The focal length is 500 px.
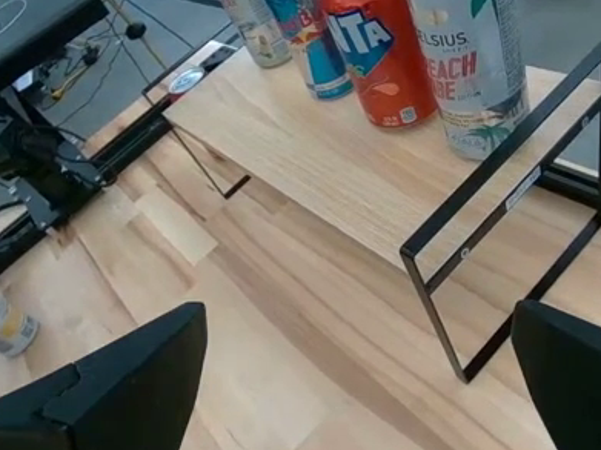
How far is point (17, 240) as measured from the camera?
791 millimetres

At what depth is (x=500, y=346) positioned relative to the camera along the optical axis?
1.307ft

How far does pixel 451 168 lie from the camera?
34.4 cm

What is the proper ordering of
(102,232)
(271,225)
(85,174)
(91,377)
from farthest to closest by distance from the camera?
1. (85,174)
2. (102,232)
3. (271,225)
4. (91,377)

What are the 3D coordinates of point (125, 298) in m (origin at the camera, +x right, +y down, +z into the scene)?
(-0.218, 0.092, 0.628)

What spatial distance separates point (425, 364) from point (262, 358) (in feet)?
0.53

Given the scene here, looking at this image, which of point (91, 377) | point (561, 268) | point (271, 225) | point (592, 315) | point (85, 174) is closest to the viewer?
point (91, 377)

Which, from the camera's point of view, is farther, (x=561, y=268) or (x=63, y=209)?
(x=63, y=209)

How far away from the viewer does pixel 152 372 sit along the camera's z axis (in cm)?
7.9

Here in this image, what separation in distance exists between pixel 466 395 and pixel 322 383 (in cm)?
12.7

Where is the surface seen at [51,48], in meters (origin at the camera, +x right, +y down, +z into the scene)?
(-0.536, -0.381, 1.092)

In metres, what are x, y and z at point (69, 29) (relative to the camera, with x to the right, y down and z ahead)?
(-0.498, -0.423, 1.096)

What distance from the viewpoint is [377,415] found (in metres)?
0.41

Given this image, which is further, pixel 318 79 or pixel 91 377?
pixel 318 79

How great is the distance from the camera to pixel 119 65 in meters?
3.48

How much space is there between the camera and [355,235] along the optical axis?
0.34 metres

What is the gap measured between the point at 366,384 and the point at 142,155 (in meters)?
0.58

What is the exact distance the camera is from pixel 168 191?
73.9 cm

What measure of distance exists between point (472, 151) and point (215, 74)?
35.2cm

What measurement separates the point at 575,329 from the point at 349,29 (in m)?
0.28

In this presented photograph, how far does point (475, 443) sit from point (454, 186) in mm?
193

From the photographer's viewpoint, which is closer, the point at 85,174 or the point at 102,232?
the point at 102,232

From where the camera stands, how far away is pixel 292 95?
1.598ft
